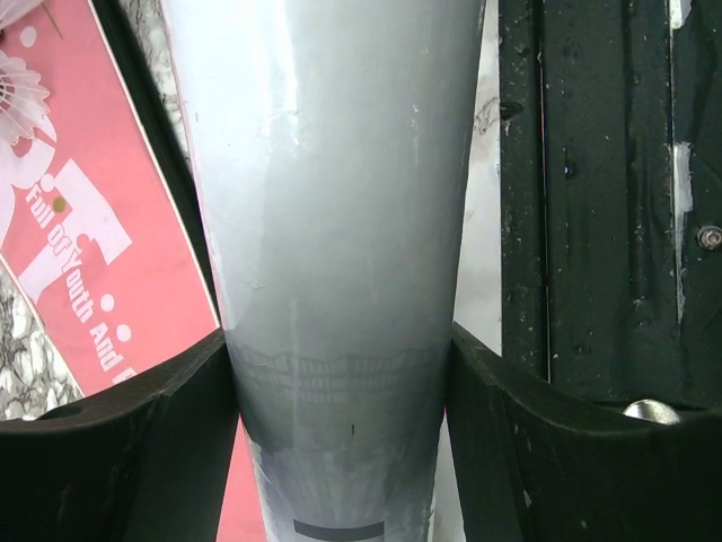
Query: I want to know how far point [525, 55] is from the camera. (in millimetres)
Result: 249 millimetres
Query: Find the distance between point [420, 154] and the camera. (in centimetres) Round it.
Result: 8 centimetres
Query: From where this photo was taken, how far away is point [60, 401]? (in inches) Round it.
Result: 13 inches
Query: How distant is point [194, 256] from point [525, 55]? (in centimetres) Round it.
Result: 23 centimetres
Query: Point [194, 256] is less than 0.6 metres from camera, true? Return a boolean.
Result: True
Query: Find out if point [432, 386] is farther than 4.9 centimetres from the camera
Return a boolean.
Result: True
